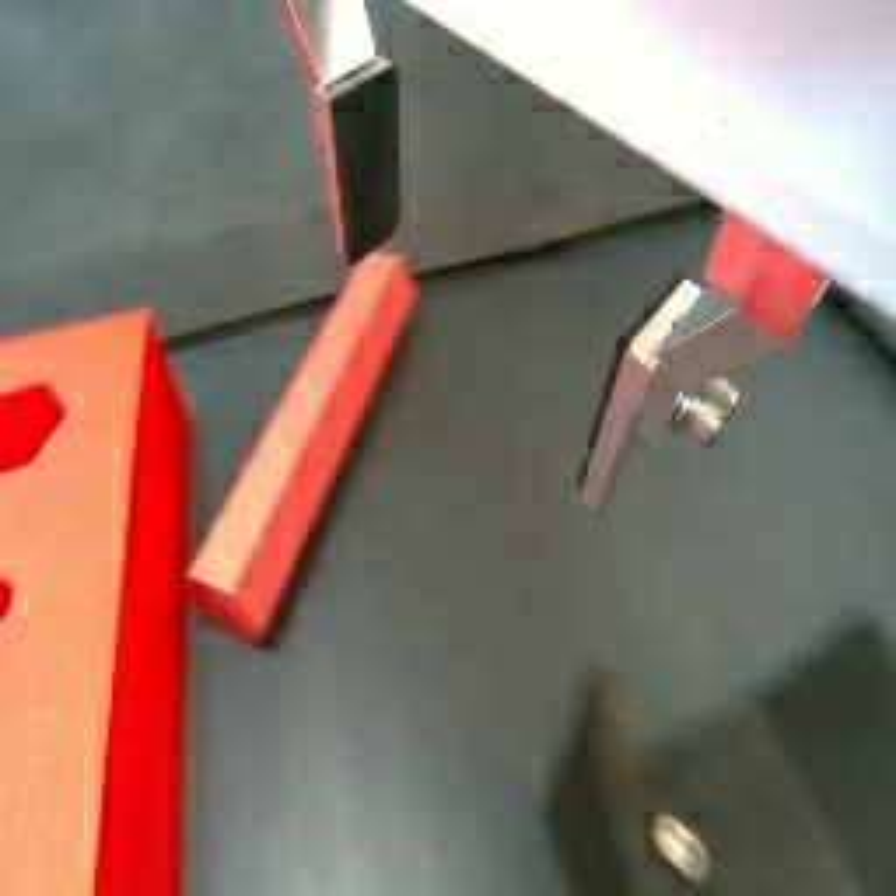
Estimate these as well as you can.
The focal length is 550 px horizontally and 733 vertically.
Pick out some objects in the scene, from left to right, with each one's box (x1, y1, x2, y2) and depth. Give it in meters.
1. red box with holes: [0, 312, 189, 896]; 0.196 m
2. red hexagonal bar: [189, 252, 416, 640]; 0.186 m
3. red hexagonal bar: [704, 214, 826, 343]; 0.090 m

